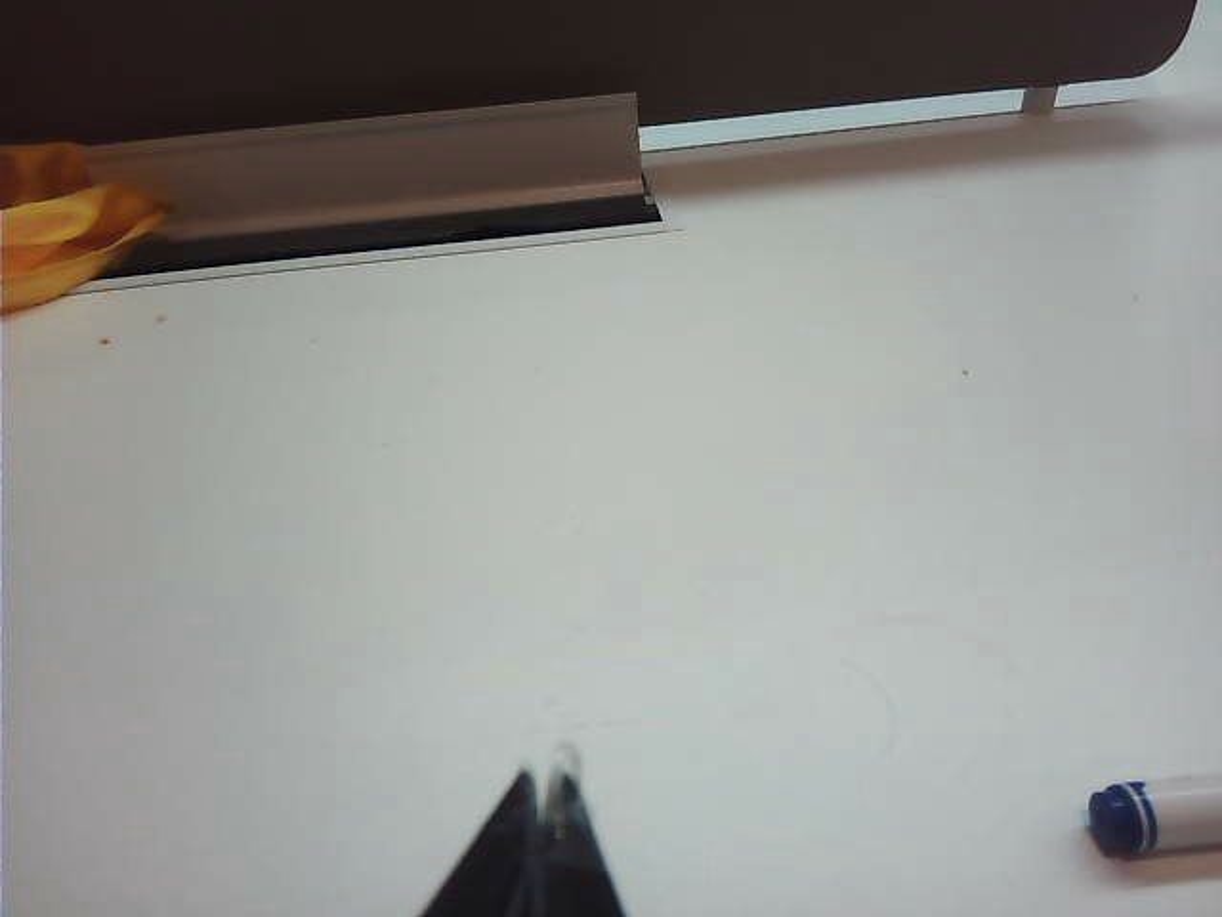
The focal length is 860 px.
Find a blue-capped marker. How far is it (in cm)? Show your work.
Location: (1138, 816)
Opposite edges: (1154, 782), (1159, 850)
Size in pixels = √((1159 − 1154)² + (850 − 782)²) = 68 px
Physical size ≈ 1.5 cm
Depth = focal length × physical size ÷ size in pixels = 860 × 1.5 ÷ 68 = 19.0 cm
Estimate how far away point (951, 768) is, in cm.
22.8
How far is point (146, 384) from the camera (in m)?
0.424
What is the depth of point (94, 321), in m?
0.486
